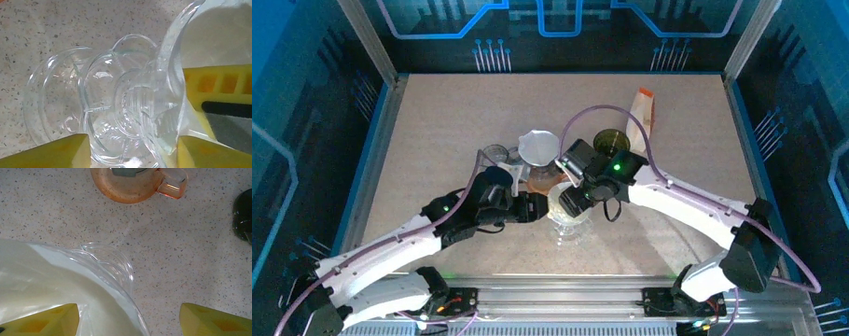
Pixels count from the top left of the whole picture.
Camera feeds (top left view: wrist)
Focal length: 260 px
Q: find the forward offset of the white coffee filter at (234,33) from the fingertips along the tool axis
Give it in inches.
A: 2.4 in
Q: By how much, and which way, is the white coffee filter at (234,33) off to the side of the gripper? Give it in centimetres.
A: 5.4 cm right
